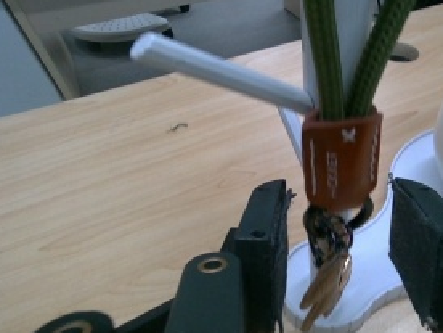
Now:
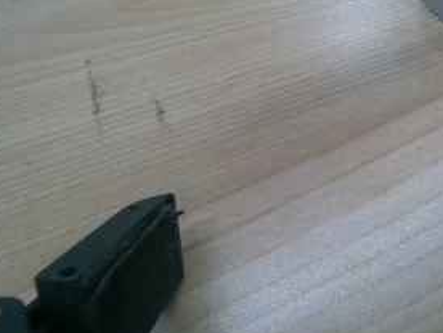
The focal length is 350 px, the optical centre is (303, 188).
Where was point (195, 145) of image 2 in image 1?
out of view
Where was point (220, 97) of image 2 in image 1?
out of view
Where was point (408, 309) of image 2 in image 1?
out of view
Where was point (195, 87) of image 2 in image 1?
out of view
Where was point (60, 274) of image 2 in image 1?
on the gripper
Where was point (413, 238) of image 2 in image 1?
out of view
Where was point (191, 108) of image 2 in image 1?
out of view
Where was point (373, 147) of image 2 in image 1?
out of view
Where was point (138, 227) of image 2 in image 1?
on the gripper
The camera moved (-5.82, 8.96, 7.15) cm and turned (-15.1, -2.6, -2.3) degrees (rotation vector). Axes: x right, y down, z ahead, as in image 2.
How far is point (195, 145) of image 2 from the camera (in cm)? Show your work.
Match in image 1: out of view, so can't triangulate
Depth by eye ≈ 11.7 cm
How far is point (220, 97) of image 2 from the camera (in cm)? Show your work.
Match in image 1: out of view, so can't triangulate
Depth by eye ≈ 12.6 cm
